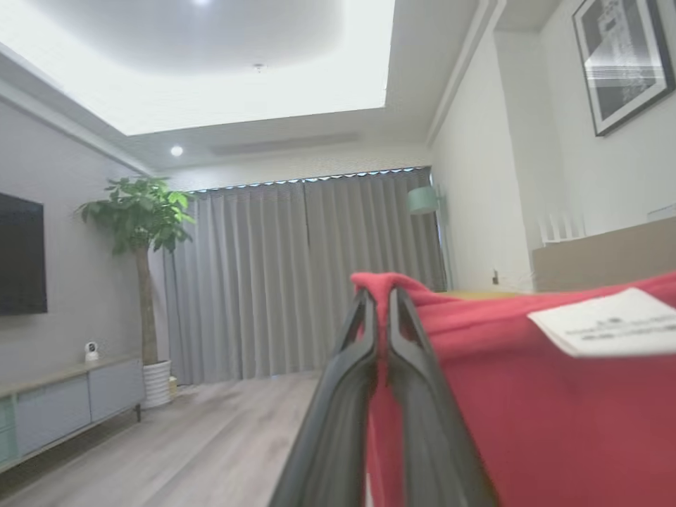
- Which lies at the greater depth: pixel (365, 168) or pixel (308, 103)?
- pixel (365, 168)
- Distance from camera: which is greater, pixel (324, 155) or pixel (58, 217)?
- pixel (324, 155)
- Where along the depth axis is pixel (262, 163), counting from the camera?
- 12.9 ft
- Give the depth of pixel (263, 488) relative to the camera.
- 4.7 ft
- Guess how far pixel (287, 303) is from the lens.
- 12.2 ft
